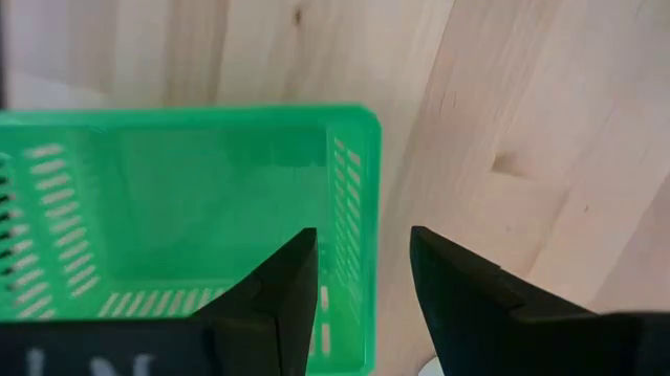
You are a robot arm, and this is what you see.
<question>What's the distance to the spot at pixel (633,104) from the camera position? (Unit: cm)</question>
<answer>Approx. 14.9 centimeters.</answer>
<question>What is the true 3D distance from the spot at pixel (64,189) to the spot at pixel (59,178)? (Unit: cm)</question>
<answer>Approx. 0.6 centimeters.</answer>
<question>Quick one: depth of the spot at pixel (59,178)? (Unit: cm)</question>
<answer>Approx. 14.6 centimeters.</answer>
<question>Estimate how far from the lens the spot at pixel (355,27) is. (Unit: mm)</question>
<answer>Approx. 137 millimeters.</answer>
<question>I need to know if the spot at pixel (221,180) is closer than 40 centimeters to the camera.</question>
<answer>Yes.</answer>
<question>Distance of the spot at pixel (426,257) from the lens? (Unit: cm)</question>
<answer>Approx. 8.9 centimeters.</answer>
